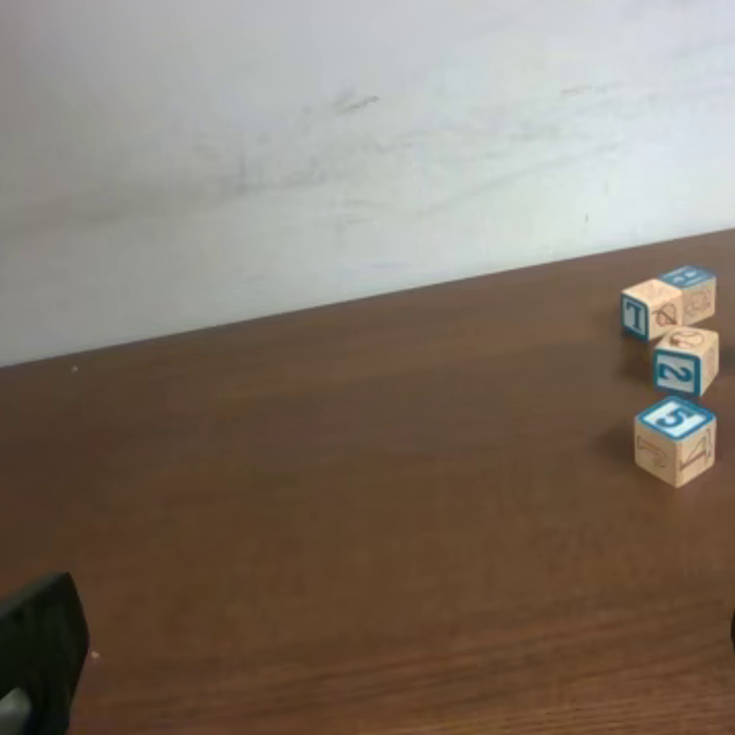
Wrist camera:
> To separate the blue-faced cube at (678, 425) from the gripper, is it good advice to move the blue-faced cube at (678, 425) toward the camera image's right?
yes
> Which side of the gripper, from the camera's view, would an incorrect description put the blue-faced cube at (678, 425) on, right or left?
left
